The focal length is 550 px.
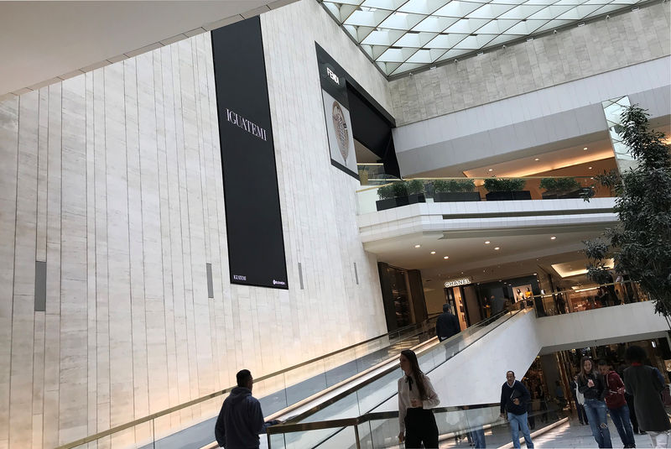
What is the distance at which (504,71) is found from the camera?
86.8 ft

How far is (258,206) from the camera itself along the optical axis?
43.3 feet

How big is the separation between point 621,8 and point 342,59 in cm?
1323

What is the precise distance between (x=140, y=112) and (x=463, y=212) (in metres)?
12.2

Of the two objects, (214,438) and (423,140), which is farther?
(423,140)

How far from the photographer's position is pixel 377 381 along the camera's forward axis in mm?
6918

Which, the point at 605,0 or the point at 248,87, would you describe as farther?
the point at 605,0

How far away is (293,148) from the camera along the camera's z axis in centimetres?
1585

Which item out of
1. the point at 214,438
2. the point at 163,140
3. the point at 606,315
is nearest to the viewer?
the point at 214,438

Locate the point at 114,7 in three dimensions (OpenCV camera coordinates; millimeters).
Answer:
(-2048, -2005, 5113)

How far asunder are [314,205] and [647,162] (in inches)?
340

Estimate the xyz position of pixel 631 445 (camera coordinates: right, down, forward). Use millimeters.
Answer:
(4294, 3204, 8016)

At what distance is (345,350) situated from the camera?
480 inches

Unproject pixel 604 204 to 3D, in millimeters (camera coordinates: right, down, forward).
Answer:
(10153, -760, 20844)

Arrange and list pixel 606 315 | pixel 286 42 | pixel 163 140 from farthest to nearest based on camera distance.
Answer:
pixel 606 315 > pixel 286 42 > pixel 163 140

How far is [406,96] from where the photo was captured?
27.9m

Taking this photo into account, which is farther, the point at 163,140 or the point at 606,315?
the point at 606,315

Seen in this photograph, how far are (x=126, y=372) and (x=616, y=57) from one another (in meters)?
24.7

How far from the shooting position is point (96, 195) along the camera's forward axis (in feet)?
28.6

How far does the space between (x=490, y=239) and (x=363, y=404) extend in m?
16.5

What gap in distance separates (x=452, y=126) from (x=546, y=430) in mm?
15939

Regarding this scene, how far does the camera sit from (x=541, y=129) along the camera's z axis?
25344 mm

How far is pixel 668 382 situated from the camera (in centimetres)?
2289
